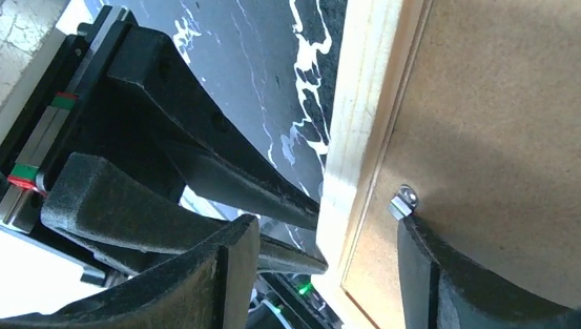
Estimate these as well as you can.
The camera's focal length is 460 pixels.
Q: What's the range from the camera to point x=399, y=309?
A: 18.7 cm
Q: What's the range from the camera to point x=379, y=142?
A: 14.0 cm
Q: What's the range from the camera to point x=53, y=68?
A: 14.8 cm
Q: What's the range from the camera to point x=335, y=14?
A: 13.9 cm
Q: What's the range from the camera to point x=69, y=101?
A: 14.5 cm
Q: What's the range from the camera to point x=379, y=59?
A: 11.5 cm
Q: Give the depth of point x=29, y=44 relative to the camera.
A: 9.6 cm
